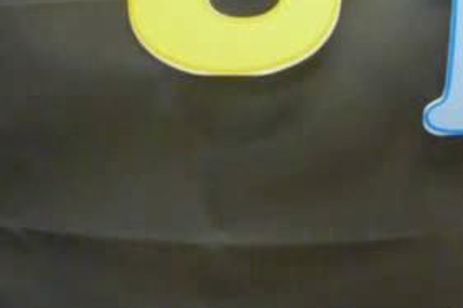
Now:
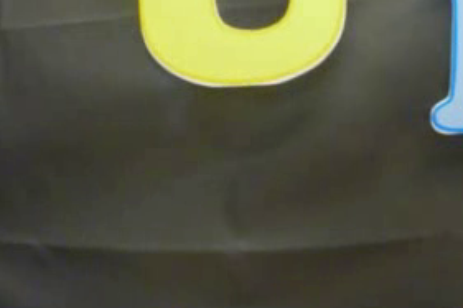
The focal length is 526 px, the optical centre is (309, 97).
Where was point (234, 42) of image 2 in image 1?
[224, 29]
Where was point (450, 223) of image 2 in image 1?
[437, 225]
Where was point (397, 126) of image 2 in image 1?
[389, 123]
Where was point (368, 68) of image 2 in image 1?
[361, 62]
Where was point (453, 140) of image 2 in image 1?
[445, 142]
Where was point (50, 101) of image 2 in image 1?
[34, 83]
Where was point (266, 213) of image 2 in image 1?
[248, 207]
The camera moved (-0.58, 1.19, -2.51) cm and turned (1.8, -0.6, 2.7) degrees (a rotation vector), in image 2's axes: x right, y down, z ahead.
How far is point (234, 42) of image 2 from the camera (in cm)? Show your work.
Match in image 1: (224, 29)
Lens distortion: too large to triangulate
Depth by eye ≈ 76.6 cm
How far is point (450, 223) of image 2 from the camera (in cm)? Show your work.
Match in image 1: (437, 225)
Lens distortion: too large to triangulate
Depth by eye ≈ 75.4 cm
